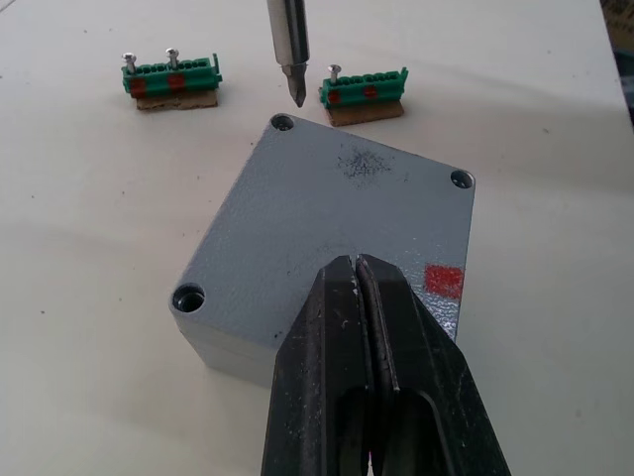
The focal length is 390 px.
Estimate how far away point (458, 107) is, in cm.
23.1
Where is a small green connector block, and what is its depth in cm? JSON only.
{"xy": [194, 74], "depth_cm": 20.1}
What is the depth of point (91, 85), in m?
0.208
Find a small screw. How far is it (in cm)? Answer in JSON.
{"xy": [333, 68], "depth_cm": 20.0}
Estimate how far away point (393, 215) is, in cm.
11.9
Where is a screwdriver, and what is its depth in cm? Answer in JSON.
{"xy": [293, 22], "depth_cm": 10.1}
